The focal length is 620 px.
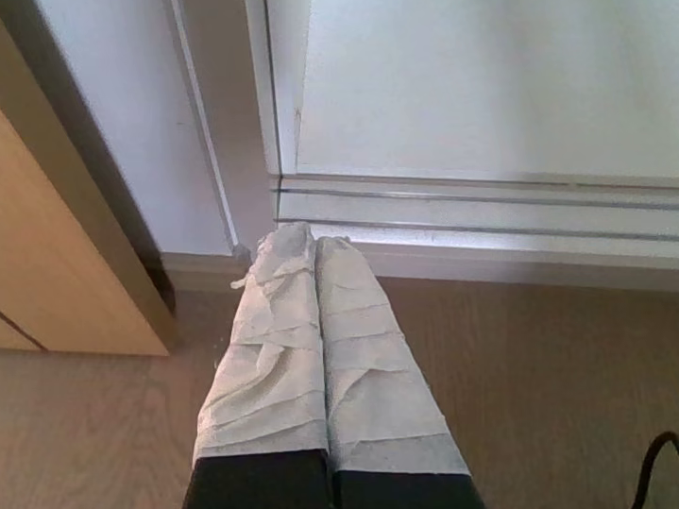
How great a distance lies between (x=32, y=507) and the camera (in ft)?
2.020

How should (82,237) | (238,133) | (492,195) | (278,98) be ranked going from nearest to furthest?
(82,237) → (238,133) → (278,98) → (492,195)

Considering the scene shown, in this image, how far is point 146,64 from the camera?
436 mm

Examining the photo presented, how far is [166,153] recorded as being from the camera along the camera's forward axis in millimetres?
532

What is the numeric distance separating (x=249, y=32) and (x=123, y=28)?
8.8cm

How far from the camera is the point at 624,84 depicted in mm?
838

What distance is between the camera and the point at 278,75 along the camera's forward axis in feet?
1.978

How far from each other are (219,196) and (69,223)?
206 millimetres

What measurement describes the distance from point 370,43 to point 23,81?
0.586 meters

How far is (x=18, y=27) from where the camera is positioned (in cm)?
39.1

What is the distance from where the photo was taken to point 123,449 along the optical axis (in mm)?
652

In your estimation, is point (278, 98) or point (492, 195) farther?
point (492, 195)

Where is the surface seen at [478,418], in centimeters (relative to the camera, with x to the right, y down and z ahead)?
(15.0, 18.3, 70.3)

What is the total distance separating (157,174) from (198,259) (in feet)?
0.556

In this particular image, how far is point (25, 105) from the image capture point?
1.098 feet

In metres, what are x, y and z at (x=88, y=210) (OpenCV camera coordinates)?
(-0.187, -0.033, 0.434)

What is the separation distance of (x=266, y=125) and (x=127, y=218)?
185mm

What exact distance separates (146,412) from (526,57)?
65.9 centimetres

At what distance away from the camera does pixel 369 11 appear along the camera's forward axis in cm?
86.7

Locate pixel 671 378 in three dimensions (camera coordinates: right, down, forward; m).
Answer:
(0.370, 0.141, 0.745)

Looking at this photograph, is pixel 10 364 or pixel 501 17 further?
pixel 501 17

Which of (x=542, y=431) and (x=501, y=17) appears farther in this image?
(x=501, y=17)

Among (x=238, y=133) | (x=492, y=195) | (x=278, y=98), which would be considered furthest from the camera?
(x=492, y=195)
